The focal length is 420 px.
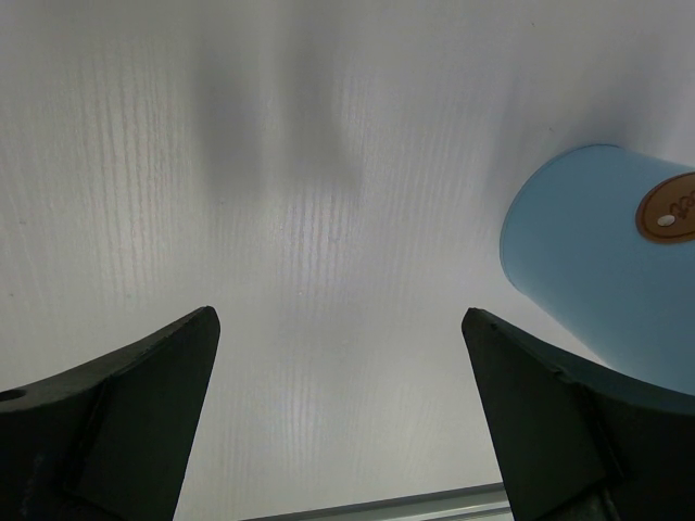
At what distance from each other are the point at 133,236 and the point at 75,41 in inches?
3.32

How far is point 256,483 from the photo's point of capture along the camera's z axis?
0.303 m

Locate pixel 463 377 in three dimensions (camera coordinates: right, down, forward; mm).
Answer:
(82, 81, 305)

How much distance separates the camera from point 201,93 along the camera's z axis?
185 millimetres

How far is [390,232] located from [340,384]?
110 millimetres

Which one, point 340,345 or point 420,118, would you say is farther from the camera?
point 340,345

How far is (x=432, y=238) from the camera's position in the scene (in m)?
0.247

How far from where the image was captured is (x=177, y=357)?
11.4 centimetres

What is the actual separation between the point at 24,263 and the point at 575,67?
293 millimetres

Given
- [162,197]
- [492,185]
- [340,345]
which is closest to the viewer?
[162,197]

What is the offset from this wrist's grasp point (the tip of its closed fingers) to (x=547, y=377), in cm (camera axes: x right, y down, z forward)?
(4.5, 0.5, -5.8)

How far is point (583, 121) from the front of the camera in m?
0.235

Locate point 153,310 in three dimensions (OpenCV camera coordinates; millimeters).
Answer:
(-105, 25, 226)

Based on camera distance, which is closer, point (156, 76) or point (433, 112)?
point (156, 76)

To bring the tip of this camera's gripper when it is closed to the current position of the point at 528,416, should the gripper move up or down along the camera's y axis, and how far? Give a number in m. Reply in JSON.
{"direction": "down", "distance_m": 0.017}

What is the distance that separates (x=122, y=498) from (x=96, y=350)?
168 millimetres

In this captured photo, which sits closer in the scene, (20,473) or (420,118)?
(20,473)

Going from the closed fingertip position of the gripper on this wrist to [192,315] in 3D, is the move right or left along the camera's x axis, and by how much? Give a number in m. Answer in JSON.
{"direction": "left", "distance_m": 0.048}

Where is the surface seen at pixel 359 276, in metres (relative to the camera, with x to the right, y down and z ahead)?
(0.006, 0.007, 0.246)

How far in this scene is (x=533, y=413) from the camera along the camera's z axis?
0.098 m

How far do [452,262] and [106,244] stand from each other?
0.618ft

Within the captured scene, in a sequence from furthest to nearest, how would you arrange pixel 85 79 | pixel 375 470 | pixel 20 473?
pixel 375 470
pixel 85 79
pixel 20 473

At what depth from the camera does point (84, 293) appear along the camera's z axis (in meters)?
0.212

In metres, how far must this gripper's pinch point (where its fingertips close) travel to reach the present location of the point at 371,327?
0.119

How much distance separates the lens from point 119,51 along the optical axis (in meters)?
0.171

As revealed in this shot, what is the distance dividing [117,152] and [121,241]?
4.3 centimetres

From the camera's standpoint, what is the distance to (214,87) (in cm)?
18.5
